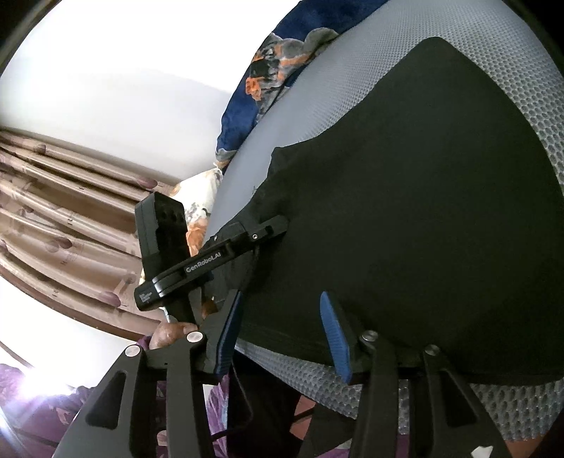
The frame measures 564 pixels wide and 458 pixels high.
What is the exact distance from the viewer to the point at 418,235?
0.334 ft

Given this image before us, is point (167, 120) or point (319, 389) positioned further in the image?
point (167, 120)

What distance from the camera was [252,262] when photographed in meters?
0.26

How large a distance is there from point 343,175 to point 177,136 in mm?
910

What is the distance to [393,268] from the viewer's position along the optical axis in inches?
4.37

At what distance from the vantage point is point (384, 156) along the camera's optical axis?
0.14m

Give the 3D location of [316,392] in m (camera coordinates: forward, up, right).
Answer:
(0.129, -0.113, 0.027)

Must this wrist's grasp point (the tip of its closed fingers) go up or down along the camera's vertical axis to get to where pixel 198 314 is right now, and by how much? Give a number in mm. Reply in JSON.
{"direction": "down", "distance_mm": 41}

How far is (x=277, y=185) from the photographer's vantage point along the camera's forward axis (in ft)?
0.81

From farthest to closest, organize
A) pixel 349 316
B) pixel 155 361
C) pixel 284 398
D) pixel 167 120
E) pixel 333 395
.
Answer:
pixel 167 120, pixel 284 398, pixel 333 395, pixel 349 316, pixel 155 361

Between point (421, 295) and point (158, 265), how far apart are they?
0.21 meters

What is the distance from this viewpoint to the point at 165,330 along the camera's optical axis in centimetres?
17.4

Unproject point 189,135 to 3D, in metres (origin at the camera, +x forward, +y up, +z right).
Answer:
(0.807, 0.446, -0.394)

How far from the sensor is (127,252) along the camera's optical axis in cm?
93.3

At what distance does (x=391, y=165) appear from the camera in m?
0.13

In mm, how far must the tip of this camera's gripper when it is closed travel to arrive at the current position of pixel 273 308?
71

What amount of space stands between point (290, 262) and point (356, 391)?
0.12 meters

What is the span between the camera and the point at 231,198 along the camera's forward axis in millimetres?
564

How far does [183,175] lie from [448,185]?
1.25m

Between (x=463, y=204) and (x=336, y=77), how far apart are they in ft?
0.95

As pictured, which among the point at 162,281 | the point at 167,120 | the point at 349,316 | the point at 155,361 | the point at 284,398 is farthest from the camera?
the point at 167,120

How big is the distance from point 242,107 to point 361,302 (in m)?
0.61

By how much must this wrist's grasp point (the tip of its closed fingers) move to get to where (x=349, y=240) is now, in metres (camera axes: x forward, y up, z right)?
(0.017, 0.036, 0.047)

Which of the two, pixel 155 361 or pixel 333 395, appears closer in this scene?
pixel 155 361

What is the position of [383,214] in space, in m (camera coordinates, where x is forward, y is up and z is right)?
(0.126, 0.016, 0.066)

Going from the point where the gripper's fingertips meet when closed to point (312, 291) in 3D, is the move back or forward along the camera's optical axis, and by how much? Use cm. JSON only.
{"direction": "forward", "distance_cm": 3.2}

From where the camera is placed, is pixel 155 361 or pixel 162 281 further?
pixel 162 281
